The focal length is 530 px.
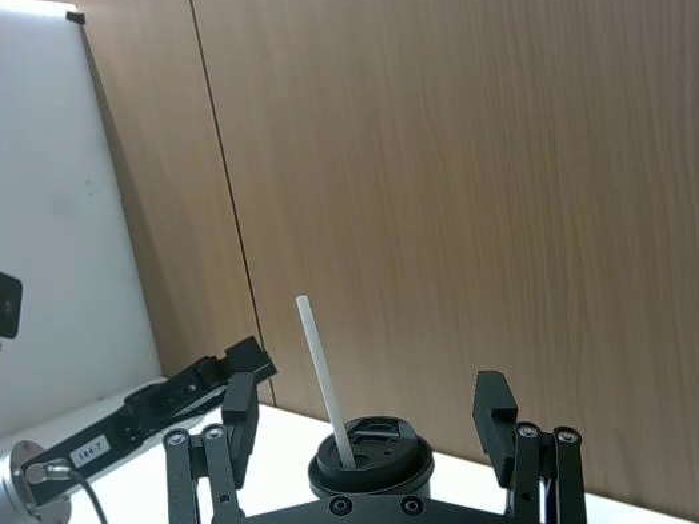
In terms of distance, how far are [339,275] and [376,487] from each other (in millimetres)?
277

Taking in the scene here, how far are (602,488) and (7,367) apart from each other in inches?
31.69

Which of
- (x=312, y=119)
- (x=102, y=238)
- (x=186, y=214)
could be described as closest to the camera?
(x=312, y=119)

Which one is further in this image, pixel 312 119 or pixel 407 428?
pixel 312 119

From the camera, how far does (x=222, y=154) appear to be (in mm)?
653

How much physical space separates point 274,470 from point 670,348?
1.294 feet

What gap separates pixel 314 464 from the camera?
0.359 meters

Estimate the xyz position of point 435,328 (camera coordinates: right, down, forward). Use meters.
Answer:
(0.081, 0.064, 0.502)

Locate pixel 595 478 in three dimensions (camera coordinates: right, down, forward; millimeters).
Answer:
(202, 178, 431)

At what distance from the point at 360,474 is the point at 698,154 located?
28.3cm

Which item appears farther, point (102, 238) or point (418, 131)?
point (102, 238)

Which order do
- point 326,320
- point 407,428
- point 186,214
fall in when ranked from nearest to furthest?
point 407,428, point 326,320, point 186,214

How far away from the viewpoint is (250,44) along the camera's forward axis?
56.1 cm

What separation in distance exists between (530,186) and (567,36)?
0.335ft

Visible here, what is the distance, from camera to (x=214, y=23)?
590 millimetres

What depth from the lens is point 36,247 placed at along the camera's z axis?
79.0cm

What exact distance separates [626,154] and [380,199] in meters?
0.213

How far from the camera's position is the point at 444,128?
433 millimetres

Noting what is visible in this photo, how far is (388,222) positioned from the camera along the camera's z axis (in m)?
0.500

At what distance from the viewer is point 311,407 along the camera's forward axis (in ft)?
2.272

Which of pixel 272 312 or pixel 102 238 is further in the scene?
pixel 102 238

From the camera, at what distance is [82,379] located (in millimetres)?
850

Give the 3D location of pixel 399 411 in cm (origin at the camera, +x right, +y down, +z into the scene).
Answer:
(5.4, 16.4, 57.3)
